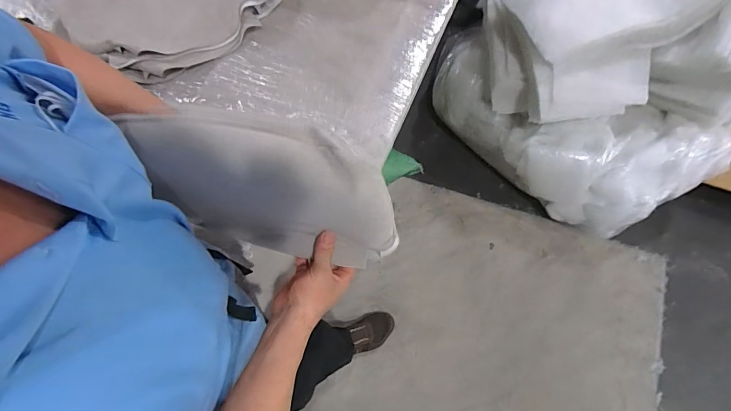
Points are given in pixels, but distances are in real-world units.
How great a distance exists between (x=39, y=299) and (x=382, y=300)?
1.239 m

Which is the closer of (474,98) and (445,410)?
(445,410)

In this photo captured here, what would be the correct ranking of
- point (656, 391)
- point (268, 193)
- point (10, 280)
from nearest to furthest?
point (10, 280) → point (268, 193) → point (656, 391)

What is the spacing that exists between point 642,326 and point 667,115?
0.722 metres

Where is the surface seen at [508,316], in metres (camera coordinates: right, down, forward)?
(0.502, 0.391, 1.323)

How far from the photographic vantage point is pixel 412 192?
151.6cm

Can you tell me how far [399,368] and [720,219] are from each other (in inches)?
53.76

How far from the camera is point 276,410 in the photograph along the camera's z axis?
0.417 m

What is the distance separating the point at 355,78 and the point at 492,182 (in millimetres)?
908

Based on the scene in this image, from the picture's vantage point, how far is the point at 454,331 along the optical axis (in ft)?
4.305

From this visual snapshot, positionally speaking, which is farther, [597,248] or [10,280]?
[597,248]

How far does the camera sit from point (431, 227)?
4.787 ft

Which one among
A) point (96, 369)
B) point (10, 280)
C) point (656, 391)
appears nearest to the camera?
point (10, 280)

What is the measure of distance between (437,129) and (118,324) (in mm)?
1496

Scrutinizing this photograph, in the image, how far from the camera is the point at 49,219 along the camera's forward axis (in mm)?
234

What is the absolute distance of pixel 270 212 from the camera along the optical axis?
0.492m

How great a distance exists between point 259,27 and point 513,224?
113.3 cm

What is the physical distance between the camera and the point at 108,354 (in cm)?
20.8

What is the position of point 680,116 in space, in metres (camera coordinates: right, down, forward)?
(0.991, -0.279, 1.180)

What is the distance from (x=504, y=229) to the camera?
146.5 centimetres

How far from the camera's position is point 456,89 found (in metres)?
1.399

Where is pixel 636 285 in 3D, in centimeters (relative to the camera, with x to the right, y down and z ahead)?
(98.3, 29.1, 135.9)

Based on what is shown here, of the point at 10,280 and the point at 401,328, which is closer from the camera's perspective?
the point at 10,280
